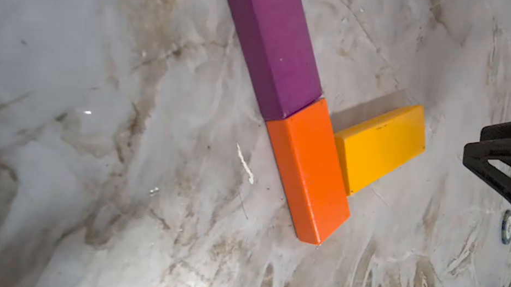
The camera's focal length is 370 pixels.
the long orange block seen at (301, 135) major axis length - 0.059 meters
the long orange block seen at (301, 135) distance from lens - 0.165 meters
